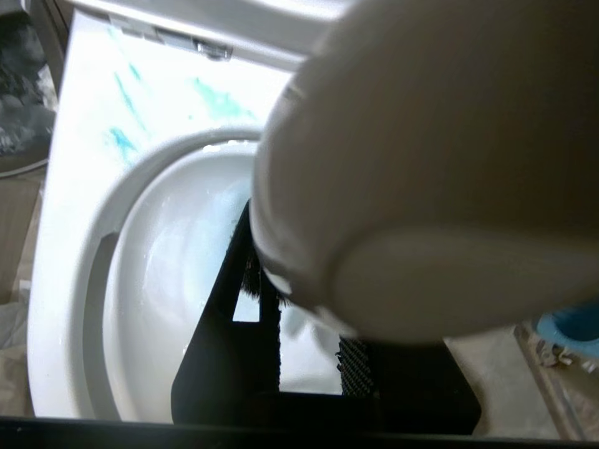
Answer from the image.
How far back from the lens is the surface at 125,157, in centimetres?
32.5cm
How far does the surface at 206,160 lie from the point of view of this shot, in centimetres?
39.8cm
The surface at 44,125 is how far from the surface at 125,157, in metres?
0.234m
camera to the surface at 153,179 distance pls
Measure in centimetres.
37.3cm
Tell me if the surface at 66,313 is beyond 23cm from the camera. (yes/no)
yes
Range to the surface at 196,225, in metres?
0.449m
